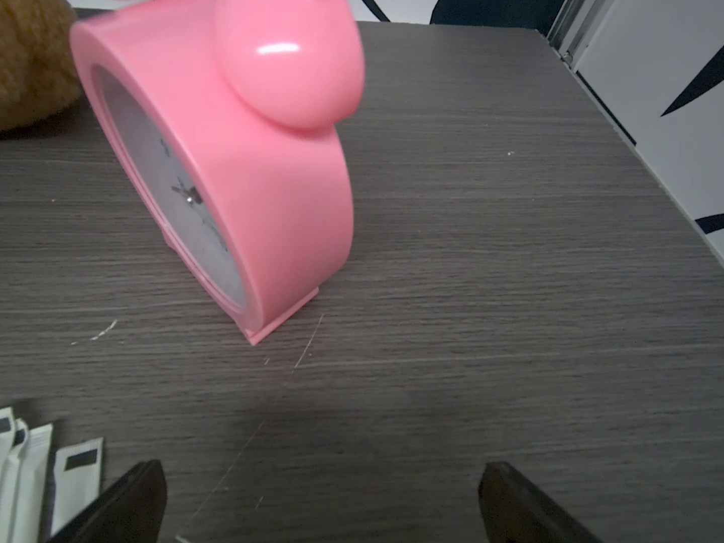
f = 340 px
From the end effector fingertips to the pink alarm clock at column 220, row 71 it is 4.1 inches.
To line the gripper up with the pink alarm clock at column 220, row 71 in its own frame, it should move 1.1 inches to the left and 3.7 inches up.
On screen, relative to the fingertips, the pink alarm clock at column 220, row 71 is higher.
